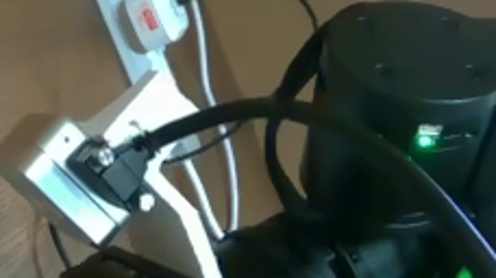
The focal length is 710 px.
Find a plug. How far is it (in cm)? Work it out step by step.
Pixel: (153, 11)
Opposite edges: (130, 28), (179, 3)
Apparent span = sqrt((179 - 130)^2 + (28 - 3)^2) = 55 px
Physical span: about 4.6 cm
Depth = focal length * physical span / apparent span = 710 * 4.6 / 55 = 59.4 cm
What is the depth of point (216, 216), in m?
0.699
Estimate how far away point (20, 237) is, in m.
0.378
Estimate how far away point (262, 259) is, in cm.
24.5
